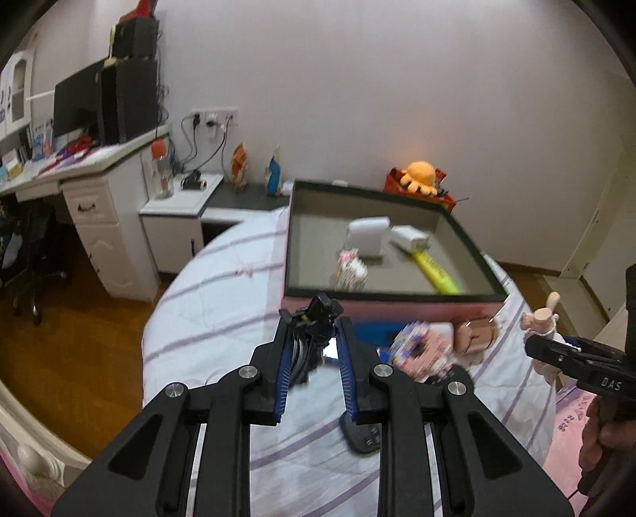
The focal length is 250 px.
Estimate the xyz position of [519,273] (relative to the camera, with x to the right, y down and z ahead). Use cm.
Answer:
(195.9, 11.1, 169.5)

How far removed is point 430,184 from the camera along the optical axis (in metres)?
1.02

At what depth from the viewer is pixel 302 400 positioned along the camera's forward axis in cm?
18.7

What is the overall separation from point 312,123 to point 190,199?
25.83 inches

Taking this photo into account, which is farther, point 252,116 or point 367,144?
point 367,144

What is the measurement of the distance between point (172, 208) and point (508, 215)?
2064mm

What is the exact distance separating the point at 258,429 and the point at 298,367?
9.9cm

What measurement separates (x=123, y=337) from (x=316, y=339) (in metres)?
1.19

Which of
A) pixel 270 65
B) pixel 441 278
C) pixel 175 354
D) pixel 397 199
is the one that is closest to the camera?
pixel 175 354

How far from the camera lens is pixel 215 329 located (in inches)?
8.86

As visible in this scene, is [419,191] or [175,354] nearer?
[175,354]

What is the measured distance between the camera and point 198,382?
0.18 meters

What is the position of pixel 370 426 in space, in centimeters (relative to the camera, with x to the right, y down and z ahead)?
(4.8, 13.6, 16.4)

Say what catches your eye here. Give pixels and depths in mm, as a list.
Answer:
- remote (364, 436): 158 mm

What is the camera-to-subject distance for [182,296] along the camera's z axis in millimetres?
248

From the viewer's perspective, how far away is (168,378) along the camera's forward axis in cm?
17.5

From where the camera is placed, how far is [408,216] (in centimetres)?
42.2

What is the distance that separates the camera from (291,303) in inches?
8.59
